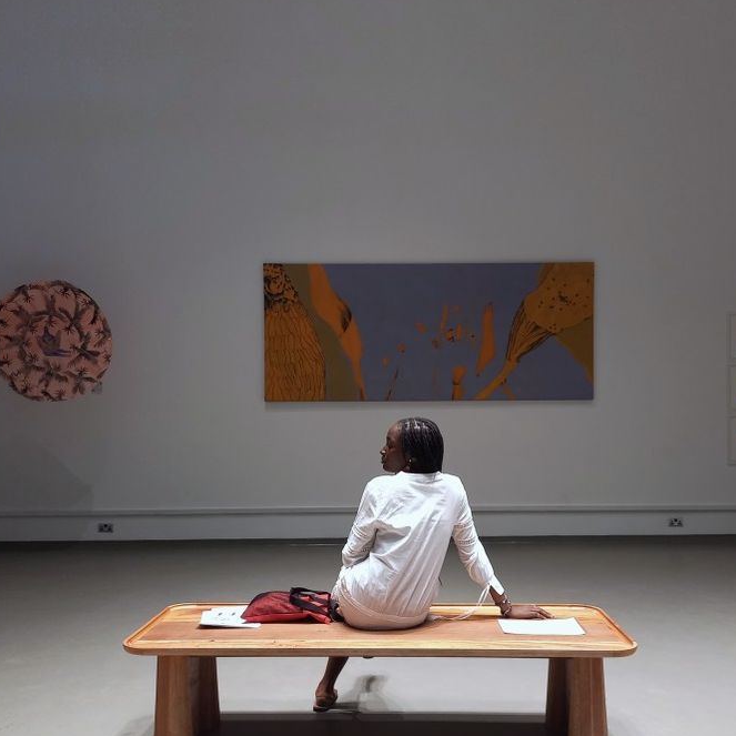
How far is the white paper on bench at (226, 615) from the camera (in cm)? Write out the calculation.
Edge pixels: (199, 623), (258, 623)
True span ≈ 21.5 cm
Span in the image = 258 - 199 = 59 px
Focal length ≈ 930 px
Distance from the camera = focal length * true span / span in the image = 930 * 21.5 / 59 = 338.9 cm
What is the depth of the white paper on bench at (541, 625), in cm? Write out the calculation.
Edge pixels: (499, 626), (582, 626)
True span ≈ 28.8 cm
Span in the image = 582 - 499 = 83 px
Distance from the camera = focal length * true span / span in the image = 930 * 28.8 / 83 = 322.7 cm
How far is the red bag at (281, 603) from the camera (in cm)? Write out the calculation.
Edge pixels: (245, 608), (332, 607)
True span ≈ 32.0 cm
Span in the image = sqrt((332 - 245)^2 + (608 - 607)^2) = 87 px
Distance from the camera = focal length * true span / span in the image = 930 * 32.0 / 87 = 342.1 cm
